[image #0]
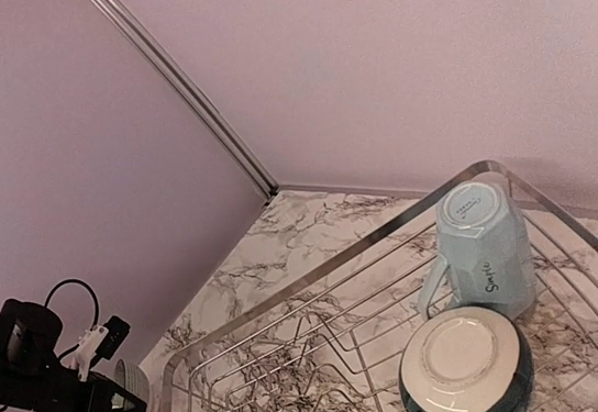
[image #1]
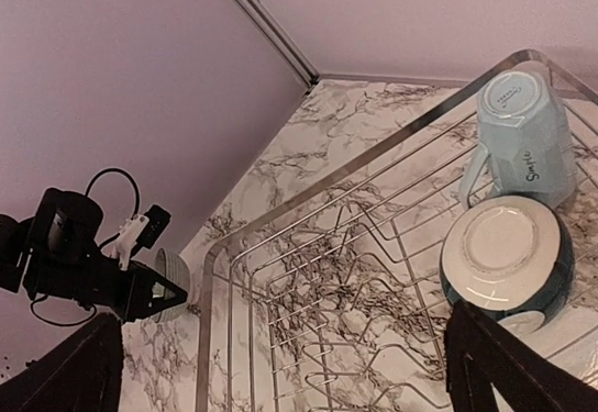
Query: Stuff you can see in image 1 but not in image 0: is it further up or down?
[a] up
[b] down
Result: b
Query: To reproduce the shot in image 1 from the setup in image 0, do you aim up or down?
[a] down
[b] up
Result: a
